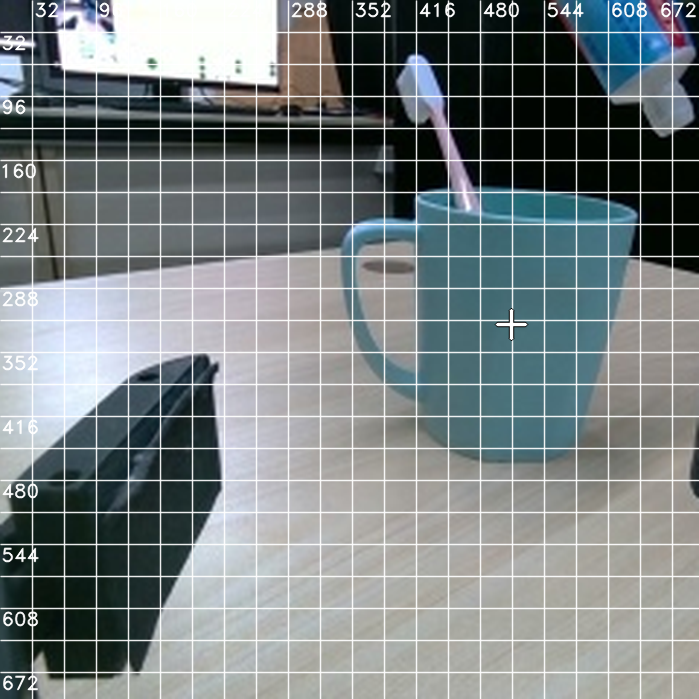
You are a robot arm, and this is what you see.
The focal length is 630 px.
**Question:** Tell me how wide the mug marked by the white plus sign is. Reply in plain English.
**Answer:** The mug marked by the white plus sign: about 0.107 metres.

